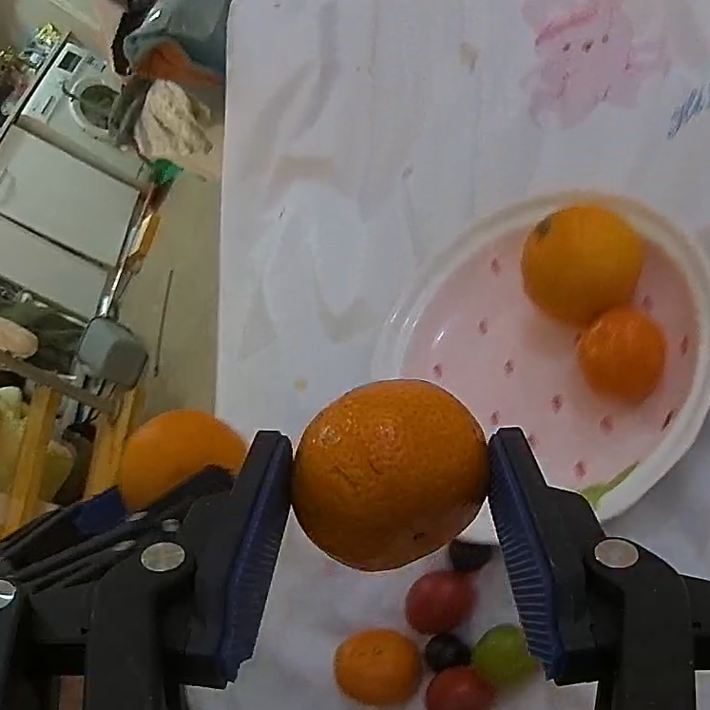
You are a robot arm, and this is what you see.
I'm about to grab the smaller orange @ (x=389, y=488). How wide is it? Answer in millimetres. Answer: Probably around 42 mm.
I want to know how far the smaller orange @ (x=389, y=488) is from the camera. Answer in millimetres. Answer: It's 107 mm away.
